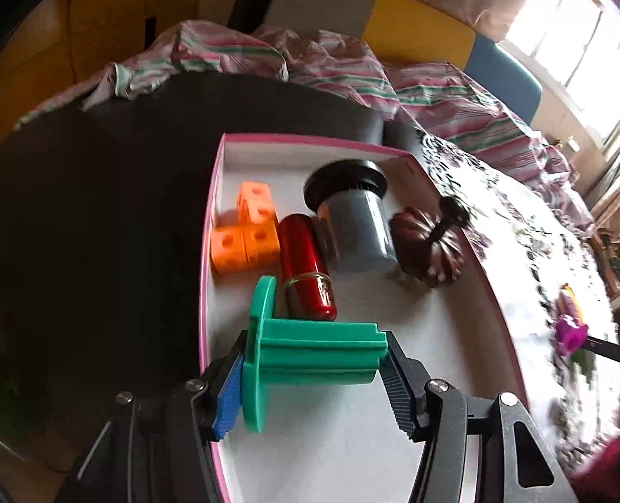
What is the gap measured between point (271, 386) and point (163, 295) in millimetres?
87

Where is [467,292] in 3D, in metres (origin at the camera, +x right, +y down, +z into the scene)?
(0.127, 0.031, 0.174)

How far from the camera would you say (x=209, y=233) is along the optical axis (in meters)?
0.141

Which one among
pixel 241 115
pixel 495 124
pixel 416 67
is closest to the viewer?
pixel 241 115

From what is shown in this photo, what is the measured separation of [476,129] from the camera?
49.9 centimetres

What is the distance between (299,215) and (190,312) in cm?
8.9

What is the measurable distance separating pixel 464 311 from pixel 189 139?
0.316 m

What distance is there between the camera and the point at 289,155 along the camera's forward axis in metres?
0.218

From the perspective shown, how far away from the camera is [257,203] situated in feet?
0.533

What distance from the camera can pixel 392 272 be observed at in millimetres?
180

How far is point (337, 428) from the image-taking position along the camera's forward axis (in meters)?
0.111

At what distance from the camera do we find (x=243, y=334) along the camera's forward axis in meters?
0.106

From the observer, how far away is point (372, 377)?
3.95 inches

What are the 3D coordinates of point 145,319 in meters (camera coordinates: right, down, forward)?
(-0.101, 0.040, 0.127)

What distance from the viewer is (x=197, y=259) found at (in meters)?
0.159

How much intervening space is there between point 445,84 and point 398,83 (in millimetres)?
147

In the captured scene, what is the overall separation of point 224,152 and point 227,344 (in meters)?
0.157

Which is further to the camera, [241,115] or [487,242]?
[241,115]

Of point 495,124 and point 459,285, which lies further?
point 495,124

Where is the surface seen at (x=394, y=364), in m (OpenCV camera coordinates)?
(0.033, 0.044, 0.088)

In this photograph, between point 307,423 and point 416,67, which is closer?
point 307,423

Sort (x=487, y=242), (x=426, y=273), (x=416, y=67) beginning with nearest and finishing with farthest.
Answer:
1. (x=426, y=273)
2. (x=487, y=242)
3. (x=416, y=67)

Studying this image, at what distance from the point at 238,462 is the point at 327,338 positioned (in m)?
0.082
